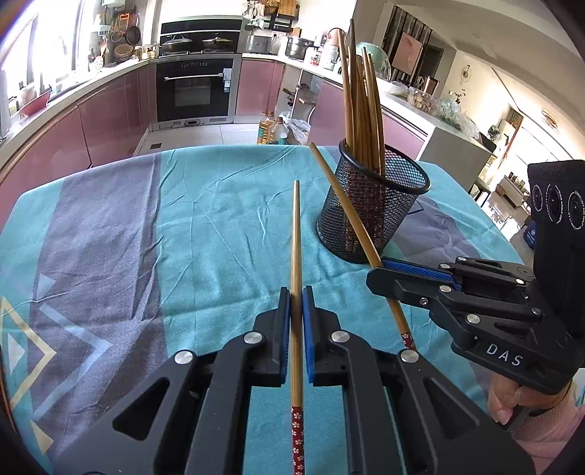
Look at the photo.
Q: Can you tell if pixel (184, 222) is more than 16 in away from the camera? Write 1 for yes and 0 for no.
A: 0
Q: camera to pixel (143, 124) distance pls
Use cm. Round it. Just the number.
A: 157
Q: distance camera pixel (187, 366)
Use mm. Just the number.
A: 51
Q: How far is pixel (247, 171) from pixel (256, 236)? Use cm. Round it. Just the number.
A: 11
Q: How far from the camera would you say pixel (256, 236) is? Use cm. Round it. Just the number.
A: 21
